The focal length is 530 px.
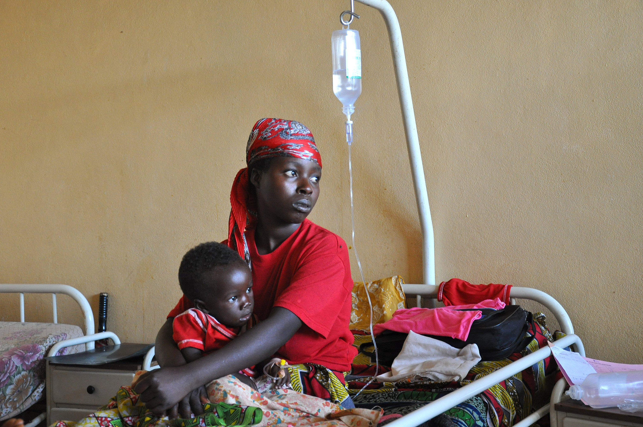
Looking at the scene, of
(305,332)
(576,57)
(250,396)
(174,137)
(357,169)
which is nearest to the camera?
(250,396)

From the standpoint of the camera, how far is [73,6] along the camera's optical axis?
3.22 metres

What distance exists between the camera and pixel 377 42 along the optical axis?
93.8 inches

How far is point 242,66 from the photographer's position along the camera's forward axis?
8.89 ft

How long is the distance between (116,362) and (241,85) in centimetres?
144

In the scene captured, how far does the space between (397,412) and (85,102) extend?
8.81 feet

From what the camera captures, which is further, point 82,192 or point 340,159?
point 82,192

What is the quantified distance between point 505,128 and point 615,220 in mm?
528

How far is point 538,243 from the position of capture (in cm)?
207

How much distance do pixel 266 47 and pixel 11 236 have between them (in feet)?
6.73

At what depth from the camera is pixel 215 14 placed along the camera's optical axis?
9.17 feet

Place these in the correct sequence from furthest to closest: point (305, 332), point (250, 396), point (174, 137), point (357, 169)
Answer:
point (174, 137), point (357, 169), point (305, 332), point (250, 396)

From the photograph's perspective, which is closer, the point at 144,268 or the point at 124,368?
the point at 124,368

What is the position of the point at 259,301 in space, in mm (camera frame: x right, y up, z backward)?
(-157, -223, -1342)

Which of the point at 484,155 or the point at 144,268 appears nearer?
the point at 484,155

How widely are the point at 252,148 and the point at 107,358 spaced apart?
4.76ft

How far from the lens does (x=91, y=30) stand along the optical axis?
124 inches

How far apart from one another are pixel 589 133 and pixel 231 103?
1.67 metres

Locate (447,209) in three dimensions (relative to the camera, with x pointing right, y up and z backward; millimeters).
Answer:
(534, 19, -2253)

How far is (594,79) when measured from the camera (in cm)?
196

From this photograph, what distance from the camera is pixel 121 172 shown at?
303 cm

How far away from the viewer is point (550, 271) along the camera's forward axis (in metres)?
2.05

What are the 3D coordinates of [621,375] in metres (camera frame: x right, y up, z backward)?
(0.79, -0.43, -1.41)
